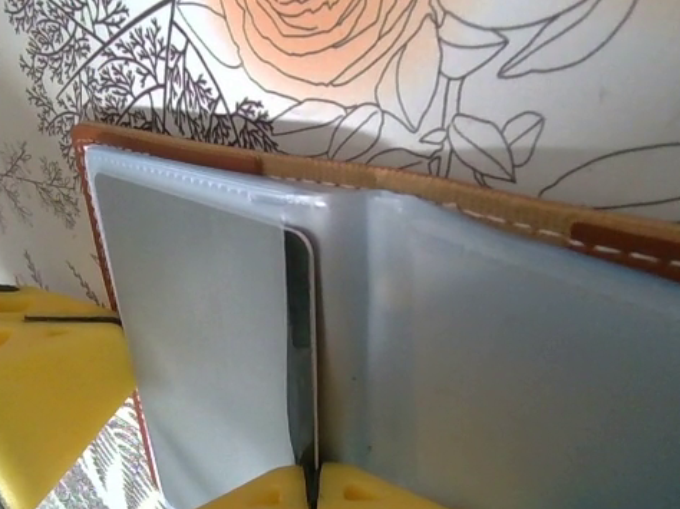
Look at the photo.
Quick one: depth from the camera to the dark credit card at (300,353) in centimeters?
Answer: About 8.0 centimetres
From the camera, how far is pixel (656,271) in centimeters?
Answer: About 5.5 centimetres
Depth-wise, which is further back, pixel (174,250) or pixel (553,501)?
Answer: Pixel (174,250)
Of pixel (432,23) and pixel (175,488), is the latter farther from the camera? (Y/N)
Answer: Y
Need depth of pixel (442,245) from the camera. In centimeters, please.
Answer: About 6.3 centimetres
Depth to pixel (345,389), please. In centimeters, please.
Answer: About 7.9 centimetres
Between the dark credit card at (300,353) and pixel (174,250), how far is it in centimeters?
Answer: About 3.0 centimetres
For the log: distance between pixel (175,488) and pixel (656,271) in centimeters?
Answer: About 11.7 centimetres
